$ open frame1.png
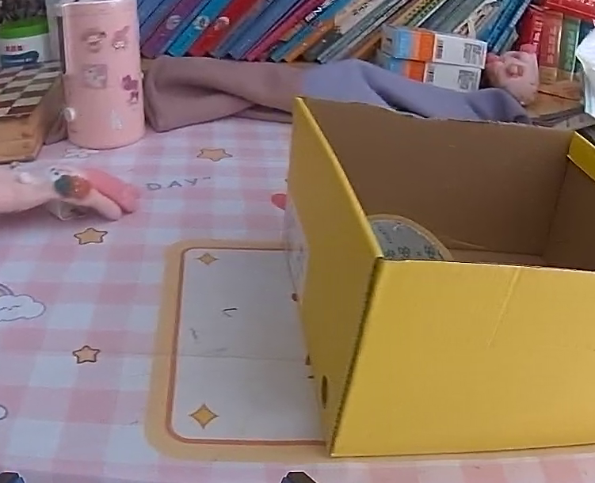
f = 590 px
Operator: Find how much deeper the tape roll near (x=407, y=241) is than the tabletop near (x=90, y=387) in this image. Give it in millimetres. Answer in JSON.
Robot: {"answer_mm": 58}
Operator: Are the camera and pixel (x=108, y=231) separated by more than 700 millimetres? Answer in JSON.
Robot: {"answer": false}
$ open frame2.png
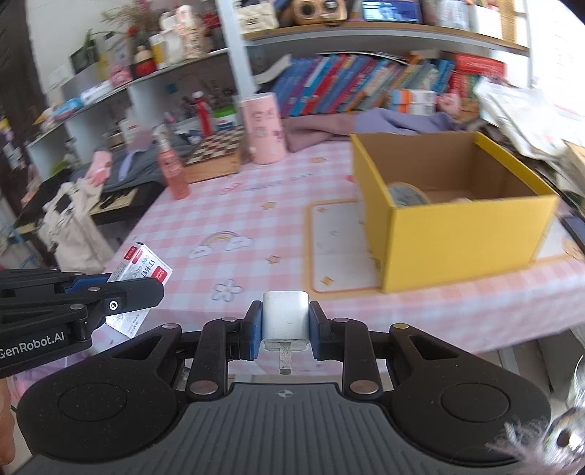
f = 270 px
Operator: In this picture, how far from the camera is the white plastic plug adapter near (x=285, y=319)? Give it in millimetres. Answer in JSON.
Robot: {"answer_mm": 123}
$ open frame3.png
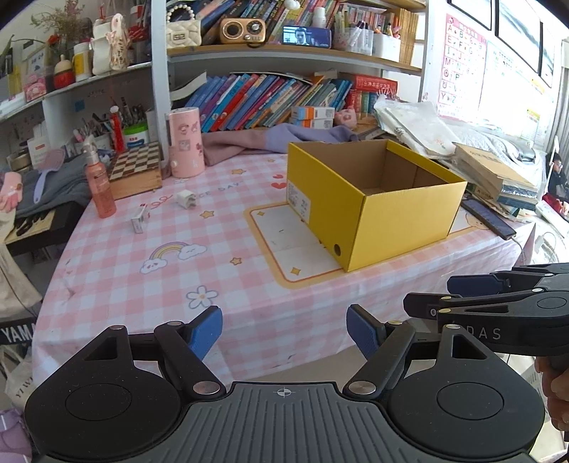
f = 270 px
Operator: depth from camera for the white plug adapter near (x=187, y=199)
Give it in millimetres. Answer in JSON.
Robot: {"answer_mm": 467}
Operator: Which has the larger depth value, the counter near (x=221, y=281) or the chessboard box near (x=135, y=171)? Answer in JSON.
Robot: {"answer": "chessboard box"}
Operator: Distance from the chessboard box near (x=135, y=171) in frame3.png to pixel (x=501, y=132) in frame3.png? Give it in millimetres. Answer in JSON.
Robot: {"answer_mm": 2456}
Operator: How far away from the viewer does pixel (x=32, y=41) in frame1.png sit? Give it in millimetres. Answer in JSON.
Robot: {"answer_mm": 769}
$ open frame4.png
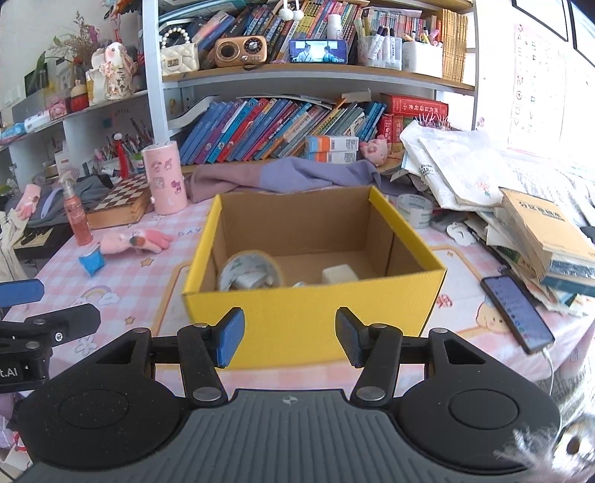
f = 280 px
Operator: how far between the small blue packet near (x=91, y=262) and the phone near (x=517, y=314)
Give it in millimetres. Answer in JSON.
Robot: {"answer_mm": 706}
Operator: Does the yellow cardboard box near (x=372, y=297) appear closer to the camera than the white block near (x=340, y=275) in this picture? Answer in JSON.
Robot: {"answer": true}
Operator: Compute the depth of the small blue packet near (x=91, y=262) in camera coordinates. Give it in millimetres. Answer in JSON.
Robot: {"answer_mm": 412}
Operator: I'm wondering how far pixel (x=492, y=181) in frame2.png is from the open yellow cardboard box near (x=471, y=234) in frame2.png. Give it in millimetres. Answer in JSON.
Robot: {"answer_mm": 200}
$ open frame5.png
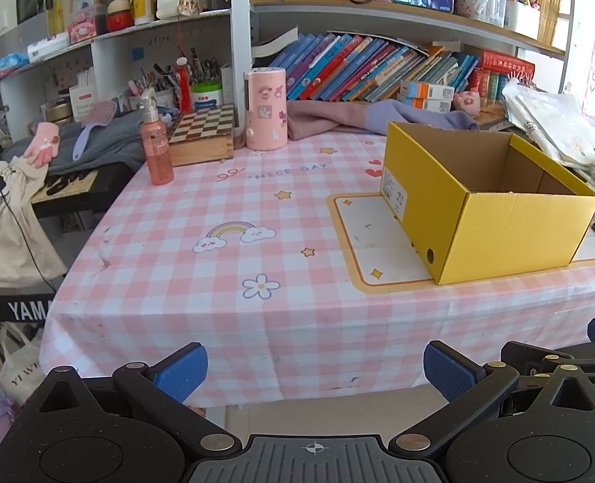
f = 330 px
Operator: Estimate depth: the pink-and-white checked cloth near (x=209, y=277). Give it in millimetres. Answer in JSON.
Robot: {"answer_mm": 360}
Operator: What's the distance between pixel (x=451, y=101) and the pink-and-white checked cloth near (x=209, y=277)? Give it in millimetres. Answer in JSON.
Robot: {"answer_mm": 807}
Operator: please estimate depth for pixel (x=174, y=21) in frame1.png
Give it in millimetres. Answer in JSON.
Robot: {"answer_mm": 790}
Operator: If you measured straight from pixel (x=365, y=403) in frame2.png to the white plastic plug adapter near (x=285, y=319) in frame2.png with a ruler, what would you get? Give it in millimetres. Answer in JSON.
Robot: {"answer_mm": 75}
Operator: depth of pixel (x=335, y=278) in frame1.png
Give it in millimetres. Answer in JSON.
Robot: {"answer_mm": 290}
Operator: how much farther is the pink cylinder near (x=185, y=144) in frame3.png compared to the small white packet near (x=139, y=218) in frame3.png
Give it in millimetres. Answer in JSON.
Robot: {"answer_mm": 140}
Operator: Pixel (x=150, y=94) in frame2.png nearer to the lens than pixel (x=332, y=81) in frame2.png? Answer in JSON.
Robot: {"answer": false}
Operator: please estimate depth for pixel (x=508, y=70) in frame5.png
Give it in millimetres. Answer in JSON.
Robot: {"answer_mm": 782}
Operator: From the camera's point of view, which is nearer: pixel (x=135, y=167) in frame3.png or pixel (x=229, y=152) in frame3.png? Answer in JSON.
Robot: {"answer": "pixel (x=135, y=167) in frame3.png"}
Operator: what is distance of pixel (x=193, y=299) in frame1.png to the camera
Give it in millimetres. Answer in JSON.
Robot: {"answer_mm": 386}
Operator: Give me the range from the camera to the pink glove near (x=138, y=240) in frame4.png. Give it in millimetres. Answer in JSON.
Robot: {"answer_mm": 442}
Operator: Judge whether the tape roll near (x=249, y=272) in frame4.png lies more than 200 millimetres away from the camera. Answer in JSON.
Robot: {"answer": true}
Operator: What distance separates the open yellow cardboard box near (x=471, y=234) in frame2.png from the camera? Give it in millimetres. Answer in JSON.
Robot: {"answer_mm": 235}
